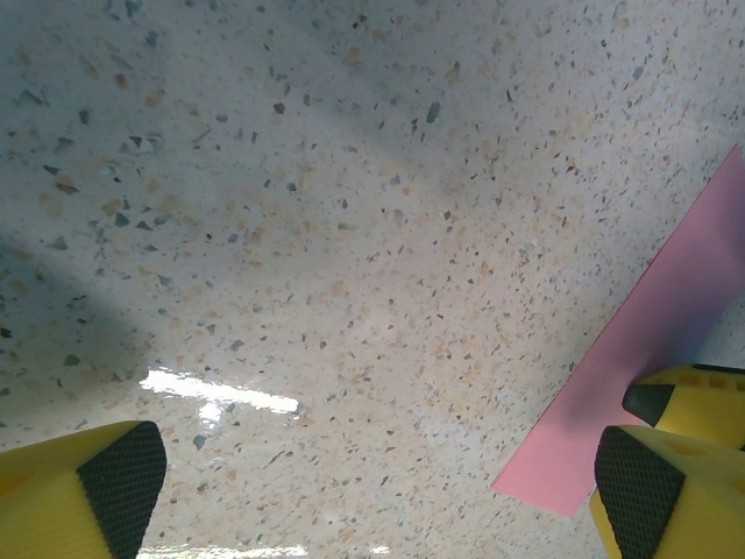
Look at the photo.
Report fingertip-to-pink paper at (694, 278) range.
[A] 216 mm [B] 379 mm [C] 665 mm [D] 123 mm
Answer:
A
